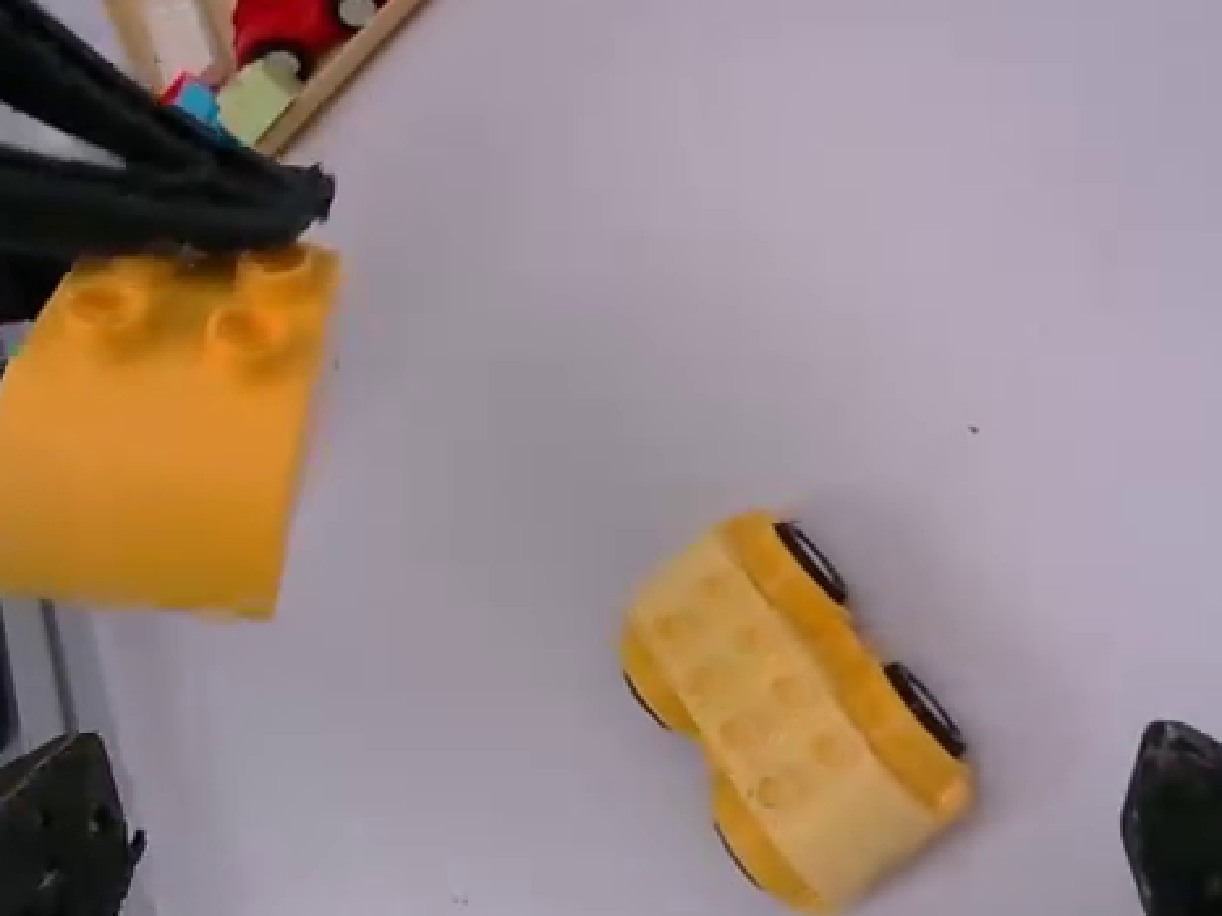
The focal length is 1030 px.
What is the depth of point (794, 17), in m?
0.363
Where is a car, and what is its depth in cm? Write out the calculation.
Pixel: (838, 770)
Endpoints: (667, 563), (900, 863)
Apparent span = √((900 - 667)² + (863 - 563)²) = 380 px
True span ≈ 9.1 cm
Distance = focal length · true span / apparent span = 1030 · 9.1 / 380 = 24.7 cm
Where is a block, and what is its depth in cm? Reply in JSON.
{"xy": [147, 430], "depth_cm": 11.2}
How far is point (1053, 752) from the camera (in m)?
0.248
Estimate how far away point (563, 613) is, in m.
0.327
